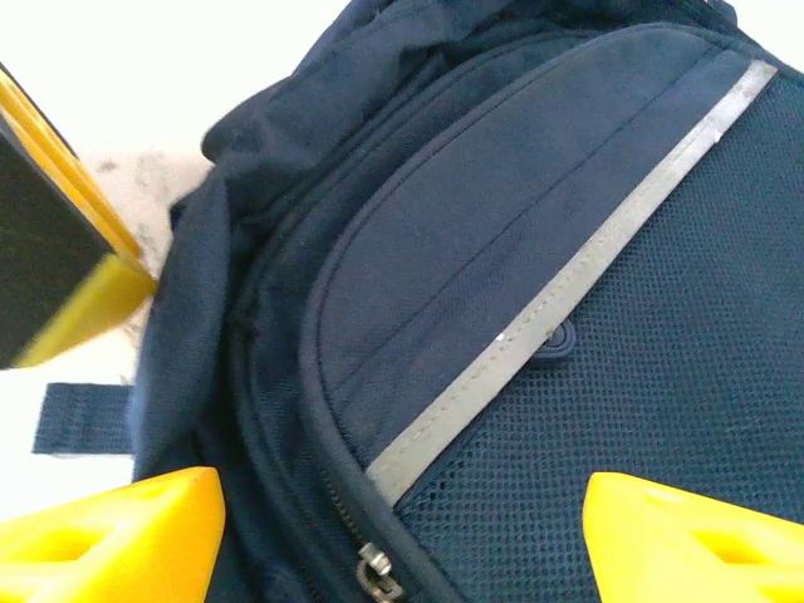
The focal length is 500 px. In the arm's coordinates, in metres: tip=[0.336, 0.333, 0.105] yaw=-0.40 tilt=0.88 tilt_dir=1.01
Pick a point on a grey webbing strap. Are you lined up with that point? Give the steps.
Grey webbing strap: pixel (417, 446)
Where the gripper would land if lowered vertically: (393, 500)
Gap right in the picture ≈ 0.005 m
Gap up in the picture ≈ 0.011 m
Picture right, in the arm's axes = (cos(yaw), sin(yaw)) = (cos(-0.40), sin(-0.40)) = (0.921, -0.389)
Picture up, in the arm's axes = (-sin(yaw), cos(yaw)) = (0.389, 0.921)
Move = gap right × picture right + gap up × picture up = 0.005 × (0.921, -0.389) + 0.011 × (0.389, 0.921) = (0.009, 0.008) m
Target = tip + move = (0.336, 0.333) + (0.009, 0.008) = (0.345, 0.341) m
Distance to move = √(0.009² + 0.008²) = 0.012 m
Lined up (within 0.02 m)? 0.012 < 0.02, so yes
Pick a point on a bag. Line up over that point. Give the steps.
Bag: pixel (484, 264)
Where the gripper would land if lowered vertically: (393, 500)
Gap right in the picture ≈ 0.024 m
Gap up in the picture ≈ 0.059 m
Picture right, in the arm's axes = (cos(yaw), sin(yaw)) = (cos(-0.40), sin(-0.40)) = (0.921, -0.389)
Picture up, in the arm's axes = (-sin(yaw), cos(yaw)) = (0.389, 0.921)
Move = gap right × picture right + gap up × picture up = 0.024 × (0.921, -0.389) + 0.059 × (0.389, 0.921) = (0.045, 0.045) m
Target = tip + move = (0.336, 0.333) + (0.045, 0.045) = (0.381, 0.378) m
Distance to move = √(0.045² + 0.045²) = 0.064 m
Already lined up (within 0.02 m)? 0.064 ≥ 0.02, so no
